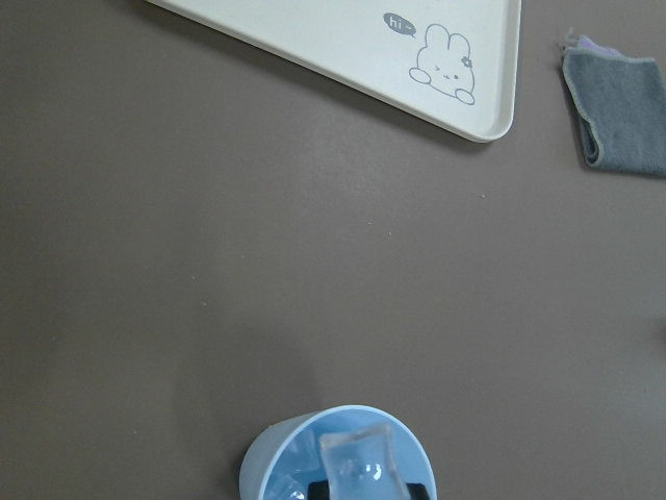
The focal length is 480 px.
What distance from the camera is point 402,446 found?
0.213m

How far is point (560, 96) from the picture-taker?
0.427 metres

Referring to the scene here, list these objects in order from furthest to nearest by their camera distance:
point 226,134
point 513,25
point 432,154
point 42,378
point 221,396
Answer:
point 513,25 > point 432,154 > point 226,134 > point 221,396 > point 42,378

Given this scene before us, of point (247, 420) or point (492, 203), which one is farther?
point (492, 203)

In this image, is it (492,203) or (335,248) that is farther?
(492,203)

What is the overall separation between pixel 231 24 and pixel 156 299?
0.185 metres

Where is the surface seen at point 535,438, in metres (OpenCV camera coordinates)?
(0.137, 0.126, 0.328)

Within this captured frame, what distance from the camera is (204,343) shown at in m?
0.262

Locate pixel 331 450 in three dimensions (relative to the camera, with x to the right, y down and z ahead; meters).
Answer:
(-0.001, 0.069, 0.168)

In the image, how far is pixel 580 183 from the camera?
408 millimetres

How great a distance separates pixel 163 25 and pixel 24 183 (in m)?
0.129

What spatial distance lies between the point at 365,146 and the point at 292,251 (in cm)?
9.5

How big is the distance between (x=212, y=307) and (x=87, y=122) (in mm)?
124

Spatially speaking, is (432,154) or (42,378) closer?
(42,378)

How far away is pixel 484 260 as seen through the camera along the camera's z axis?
34.9 cm

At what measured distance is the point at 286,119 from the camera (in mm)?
316

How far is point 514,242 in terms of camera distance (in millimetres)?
364

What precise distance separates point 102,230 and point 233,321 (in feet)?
0.277

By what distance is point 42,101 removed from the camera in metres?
0.261

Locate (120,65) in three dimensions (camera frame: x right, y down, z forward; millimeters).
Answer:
(-125, -110, 283)

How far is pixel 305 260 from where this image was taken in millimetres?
297

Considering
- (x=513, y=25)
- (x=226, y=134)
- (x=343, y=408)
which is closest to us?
(x=343, y=408)

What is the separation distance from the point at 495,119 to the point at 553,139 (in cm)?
6.3
